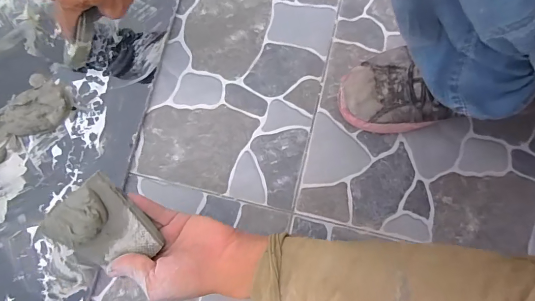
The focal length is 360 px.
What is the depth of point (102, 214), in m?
0.337
